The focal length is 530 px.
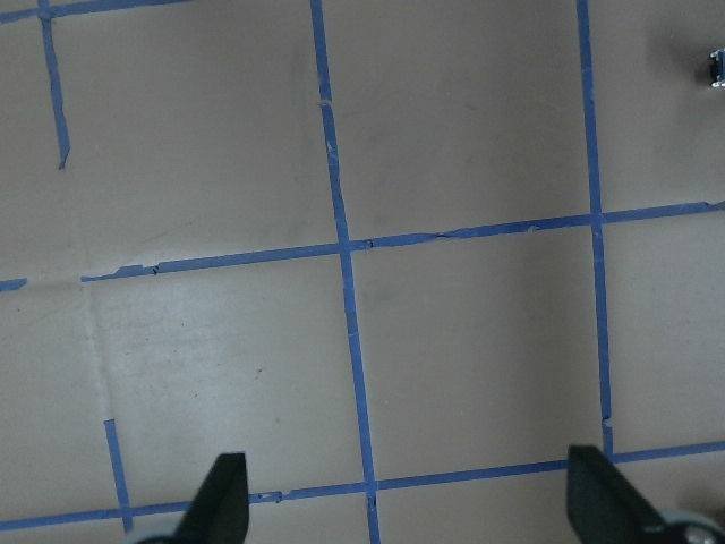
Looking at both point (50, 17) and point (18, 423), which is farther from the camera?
point (18, 423)

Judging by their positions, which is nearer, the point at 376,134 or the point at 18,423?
the point at 376,134

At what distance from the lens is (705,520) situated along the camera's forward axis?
532mm

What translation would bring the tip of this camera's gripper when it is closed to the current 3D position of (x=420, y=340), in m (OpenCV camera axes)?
(0.042, 0.009, 0.350)

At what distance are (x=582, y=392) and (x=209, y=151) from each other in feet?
1.40

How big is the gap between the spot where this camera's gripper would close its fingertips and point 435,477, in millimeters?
400

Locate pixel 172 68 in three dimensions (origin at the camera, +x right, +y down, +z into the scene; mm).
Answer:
(-174, -185, 478)

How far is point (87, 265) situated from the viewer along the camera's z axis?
0.50 m

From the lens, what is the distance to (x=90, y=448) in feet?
1.71

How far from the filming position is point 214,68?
478 millimetres

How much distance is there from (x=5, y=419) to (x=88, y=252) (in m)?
0.19

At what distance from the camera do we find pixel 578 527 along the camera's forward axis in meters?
0.14

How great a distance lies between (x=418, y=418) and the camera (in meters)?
0.52

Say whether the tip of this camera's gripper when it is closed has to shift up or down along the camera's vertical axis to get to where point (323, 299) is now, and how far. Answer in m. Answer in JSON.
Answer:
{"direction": "up", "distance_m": 0.031}

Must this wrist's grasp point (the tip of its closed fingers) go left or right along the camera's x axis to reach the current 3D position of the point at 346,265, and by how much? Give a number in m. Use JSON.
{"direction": "left", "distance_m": 0.030}

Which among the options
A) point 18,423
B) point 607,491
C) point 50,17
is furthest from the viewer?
point 18,423

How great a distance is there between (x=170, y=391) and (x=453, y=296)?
0.29 metres

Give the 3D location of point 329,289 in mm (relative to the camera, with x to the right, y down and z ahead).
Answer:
(-34, 17, 503)

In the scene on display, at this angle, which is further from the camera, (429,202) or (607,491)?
(429,202)

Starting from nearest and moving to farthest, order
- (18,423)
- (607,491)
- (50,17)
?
(607,491) → (50,17) → (18,423)

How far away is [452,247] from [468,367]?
11.9cm

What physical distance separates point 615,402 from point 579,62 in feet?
1.07

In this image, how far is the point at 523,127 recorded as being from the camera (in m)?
0.48

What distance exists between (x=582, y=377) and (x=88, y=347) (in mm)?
481

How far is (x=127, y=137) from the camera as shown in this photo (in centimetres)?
48.5

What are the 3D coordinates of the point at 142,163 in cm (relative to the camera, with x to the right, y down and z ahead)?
(-20.6, -10.0, 48.8)

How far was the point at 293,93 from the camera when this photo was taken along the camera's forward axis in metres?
0.48
